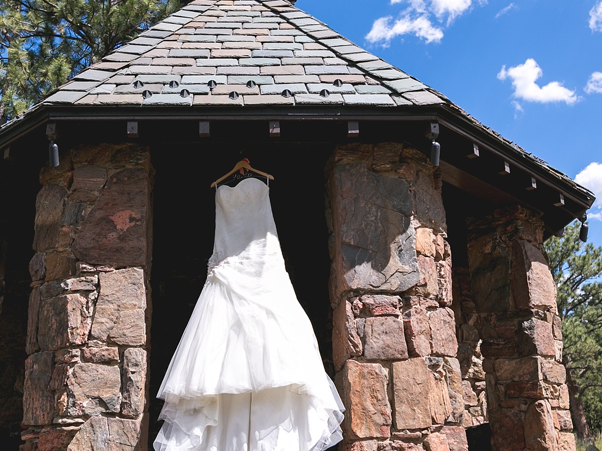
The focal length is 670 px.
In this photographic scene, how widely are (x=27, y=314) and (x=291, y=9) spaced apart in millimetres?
4414

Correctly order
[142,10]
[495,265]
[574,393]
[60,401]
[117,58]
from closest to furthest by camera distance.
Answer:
[60,401] → [117,58] → [495,265] → [142,10] → [574,393]

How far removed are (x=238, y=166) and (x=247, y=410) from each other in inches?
73.8

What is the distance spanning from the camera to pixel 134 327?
4582 mm

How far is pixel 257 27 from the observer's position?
6.55m

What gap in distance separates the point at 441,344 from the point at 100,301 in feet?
8.07

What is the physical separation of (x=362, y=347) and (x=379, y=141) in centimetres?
157

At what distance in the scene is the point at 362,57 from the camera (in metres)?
5.89

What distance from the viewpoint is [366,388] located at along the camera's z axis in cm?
459

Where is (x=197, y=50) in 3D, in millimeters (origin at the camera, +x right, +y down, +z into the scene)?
(-933, -1569, 5897)

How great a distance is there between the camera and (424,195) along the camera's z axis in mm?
5257

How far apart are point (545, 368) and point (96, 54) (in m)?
9.39

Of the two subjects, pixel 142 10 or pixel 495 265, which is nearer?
pixel 495 265

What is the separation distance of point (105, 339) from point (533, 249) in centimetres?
432

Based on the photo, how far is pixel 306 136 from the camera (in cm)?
515

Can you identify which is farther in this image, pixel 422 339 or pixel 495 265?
pixel 495 265

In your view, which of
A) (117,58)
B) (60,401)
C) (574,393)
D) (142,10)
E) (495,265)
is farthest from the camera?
(574,393)

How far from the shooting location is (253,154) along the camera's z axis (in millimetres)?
5866

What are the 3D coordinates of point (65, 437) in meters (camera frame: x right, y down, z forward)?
(-1.56, 1.40, 4.33)

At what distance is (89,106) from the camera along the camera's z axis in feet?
15.5

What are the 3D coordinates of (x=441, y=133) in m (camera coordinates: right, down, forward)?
(1.11, -0.73, 5.40)

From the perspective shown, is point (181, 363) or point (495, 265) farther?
point (495, 265)

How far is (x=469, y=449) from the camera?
303 inches
